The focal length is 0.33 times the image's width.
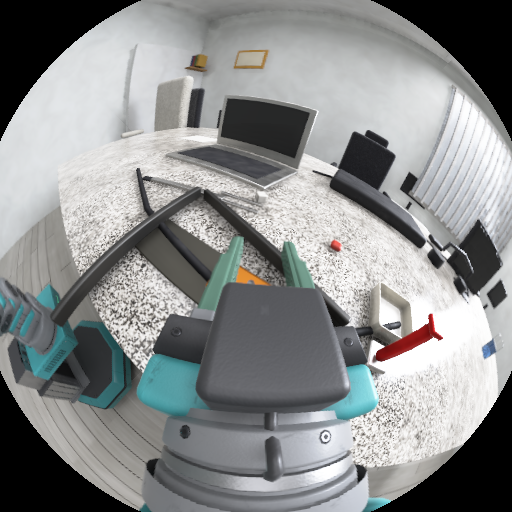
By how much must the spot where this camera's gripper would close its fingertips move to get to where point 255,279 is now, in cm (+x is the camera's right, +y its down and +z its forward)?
(-0.7, 3.6, 2.0)

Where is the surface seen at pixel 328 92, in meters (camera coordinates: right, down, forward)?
(0.925, -2.087, 1.286)

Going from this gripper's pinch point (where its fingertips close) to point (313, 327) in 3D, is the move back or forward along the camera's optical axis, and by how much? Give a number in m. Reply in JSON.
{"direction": "back", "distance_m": 0.131}

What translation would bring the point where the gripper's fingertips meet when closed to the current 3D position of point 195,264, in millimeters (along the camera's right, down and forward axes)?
(-83, 20, 36)

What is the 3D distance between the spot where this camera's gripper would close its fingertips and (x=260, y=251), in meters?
0.079

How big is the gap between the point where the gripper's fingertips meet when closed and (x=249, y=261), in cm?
7.7

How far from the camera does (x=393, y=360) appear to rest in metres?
0.163

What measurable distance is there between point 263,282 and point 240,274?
0.027 meters

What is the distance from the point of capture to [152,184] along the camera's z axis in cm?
34.3

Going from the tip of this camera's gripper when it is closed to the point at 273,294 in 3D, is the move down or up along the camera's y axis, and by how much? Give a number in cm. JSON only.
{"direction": "down", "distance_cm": 2.1}

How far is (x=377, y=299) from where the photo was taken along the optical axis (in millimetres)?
212

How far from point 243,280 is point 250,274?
1.2cm

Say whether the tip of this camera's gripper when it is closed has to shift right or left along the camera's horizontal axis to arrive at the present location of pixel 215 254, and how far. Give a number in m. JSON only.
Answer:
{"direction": "left", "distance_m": 0.063}

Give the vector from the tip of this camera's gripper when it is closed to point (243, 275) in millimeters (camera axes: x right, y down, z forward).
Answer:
(-21, 32, 21)

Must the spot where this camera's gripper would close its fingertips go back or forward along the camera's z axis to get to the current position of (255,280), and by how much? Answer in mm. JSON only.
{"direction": "forward", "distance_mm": 19}

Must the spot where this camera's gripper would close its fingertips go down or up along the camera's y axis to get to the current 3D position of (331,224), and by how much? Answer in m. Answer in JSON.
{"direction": "up", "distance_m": 0.067}

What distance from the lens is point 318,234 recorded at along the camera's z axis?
33.1 cm

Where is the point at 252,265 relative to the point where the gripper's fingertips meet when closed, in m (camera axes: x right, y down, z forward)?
(-0.012, 0.023, 0.069)

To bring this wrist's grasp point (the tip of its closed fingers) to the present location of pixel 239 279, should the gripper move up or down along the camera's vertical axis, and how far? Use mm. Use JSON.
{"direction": "down", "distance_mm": 35}
